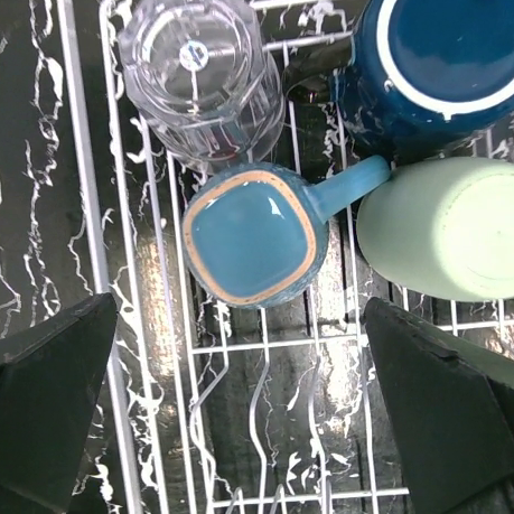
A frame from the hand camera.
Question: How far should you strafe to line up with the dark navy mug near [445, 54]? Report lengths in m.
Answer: Right 0.086 m.

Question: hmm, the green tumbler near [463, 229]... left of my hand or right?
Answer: Right.

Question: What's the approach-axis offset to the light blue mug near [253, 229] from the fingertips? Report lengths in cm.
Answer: Roughly 3.7 cm.

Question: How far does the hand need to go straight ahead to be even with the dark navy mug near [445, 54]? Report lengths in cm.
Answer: Roughly 10.2 cm.

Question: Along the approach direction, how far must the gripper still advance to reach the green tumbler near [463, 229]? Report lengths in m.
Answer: Roughly 0.033 m.

